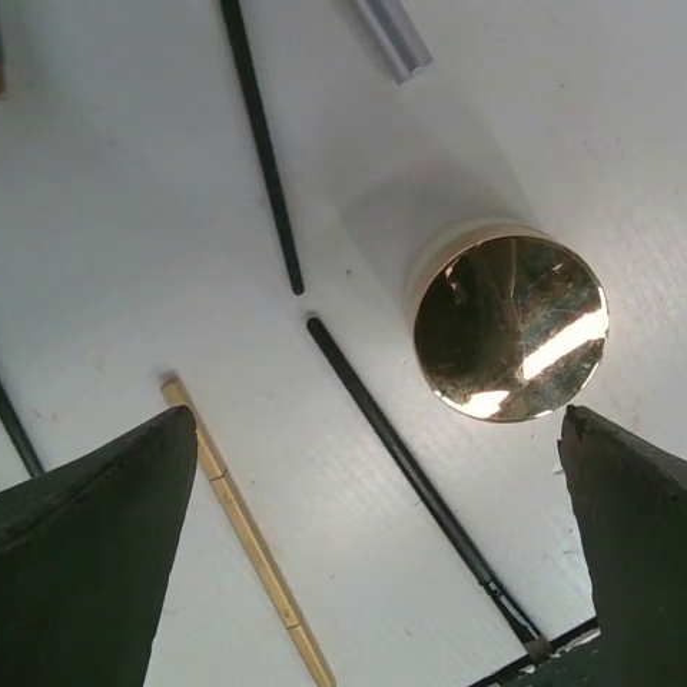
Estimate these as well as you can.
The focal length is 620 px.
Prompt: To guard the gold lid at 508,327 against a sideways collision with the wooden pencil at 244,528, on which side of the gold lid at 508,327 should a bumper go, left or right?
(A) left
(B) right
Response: (A)

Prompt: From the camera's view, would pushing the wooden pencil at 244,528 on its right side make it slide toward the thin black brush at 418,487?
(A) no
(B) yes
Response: (A)

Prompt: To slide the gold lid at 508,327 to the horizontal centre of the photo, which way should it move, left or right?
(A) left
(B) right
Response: (A)

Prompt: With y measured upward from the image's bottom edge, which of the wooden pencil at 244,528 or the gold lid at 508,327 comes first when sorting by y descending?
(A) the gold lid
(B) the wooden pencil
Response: (A)

